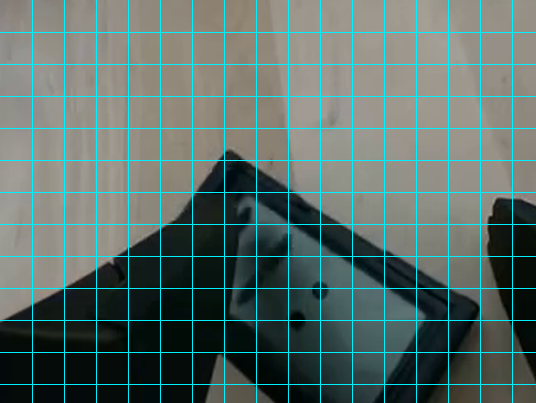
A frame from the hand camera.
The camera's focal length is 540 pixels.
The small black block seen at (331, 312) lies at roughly 11 centimetres from the camera.
